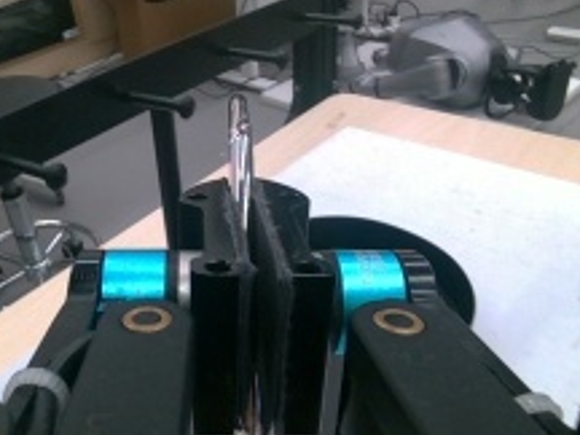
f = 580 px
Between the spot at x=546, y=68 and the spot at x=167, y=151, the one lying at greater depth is the spot at x=546, y=68.
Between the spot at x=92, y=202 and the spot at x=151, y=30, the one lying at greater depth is the spot at x=151, y=30.
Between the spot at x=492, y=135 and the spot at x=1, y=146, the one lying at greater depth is the spot at x=492, y=135.
